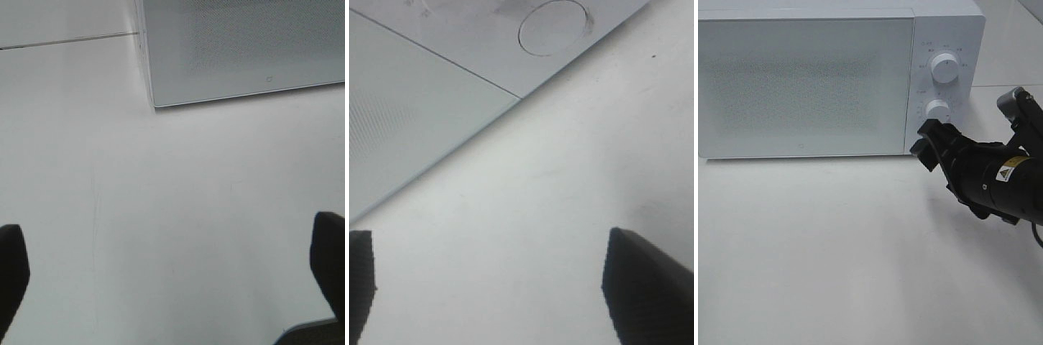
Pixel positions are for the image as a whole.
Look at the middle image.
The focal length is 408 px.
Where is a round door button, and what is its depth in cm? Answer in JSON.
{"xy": [553, 26], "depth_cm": 21.4}
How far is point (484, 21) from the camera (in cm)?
20.3
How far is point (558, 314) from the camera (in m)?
0.208
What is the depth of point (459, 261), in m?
0.263
